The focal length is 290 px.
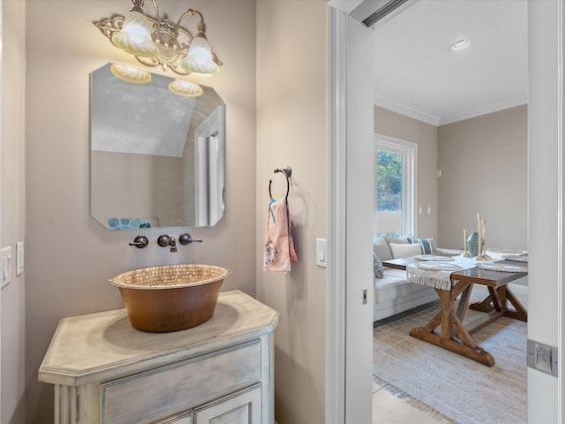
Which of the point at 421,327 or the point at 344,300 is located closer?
the point at 344,300

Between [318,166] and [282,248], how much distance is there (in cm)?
43

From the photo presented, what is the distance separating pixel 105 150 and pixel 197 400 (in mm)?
1153

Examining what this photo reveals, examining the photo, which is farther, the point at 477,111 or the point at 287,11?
the point at 477,111

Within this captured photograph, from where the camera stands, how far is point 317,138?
1.31 metres

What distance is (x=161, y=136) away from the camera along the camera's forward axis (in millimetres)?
1533

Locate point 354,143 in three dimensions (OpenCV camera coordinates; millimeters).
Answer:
(313, -295, 1243)

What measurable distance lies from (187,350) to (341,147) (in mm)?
962

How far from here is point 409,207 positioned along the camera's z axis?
4.88 m

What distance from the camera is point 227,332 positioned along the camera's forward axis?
3.68 feet

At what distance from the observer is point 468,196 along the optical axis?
481 cm

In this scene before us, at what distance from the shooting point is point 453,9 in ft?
7.50

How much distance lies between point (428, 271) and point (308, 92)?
206cm

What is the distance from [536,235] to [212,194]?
4.60 ft

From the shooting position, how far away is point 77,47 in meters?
1.33

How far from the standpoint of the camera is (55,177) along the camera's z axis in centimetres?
128

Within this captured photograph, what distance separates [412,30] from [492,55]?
3.47 ft

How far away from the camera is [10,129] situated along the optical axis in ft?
3.44

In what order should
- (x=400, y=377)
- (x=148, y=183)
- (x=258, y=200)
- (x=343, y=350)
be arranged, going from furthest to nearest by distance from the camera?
(x=400, y=377)
(x=258, y=200)
(x=148, y=183)
(x=343, y=350)

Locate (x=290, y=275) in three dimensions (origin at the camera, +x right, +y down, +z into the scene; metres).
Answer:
(0.04, 0.33, 1.50)

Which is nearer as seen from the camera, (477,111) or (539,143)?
(539,143)

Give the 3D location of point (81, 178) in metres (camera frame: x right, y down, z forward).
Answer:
(-0.91, -0.15, 1.34)

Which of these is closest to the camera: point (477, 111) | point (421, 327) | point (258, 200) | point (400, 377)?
point (258, 200)
